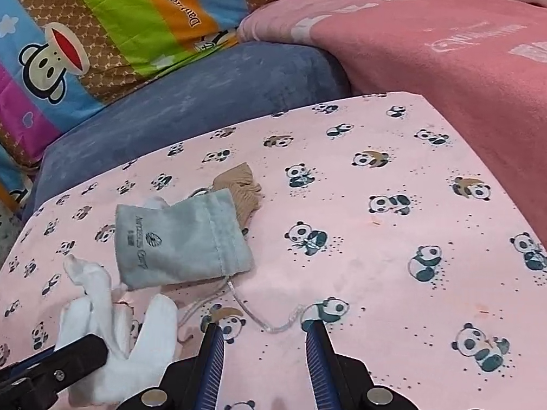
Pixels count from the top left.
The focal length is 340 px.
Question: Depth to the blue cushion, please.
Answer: 64.2 centimetres

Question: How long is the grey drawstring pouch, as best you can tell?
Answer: 9.3 centimetres

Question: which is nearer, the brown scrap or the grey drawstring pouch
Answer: the grey drawstring pouch

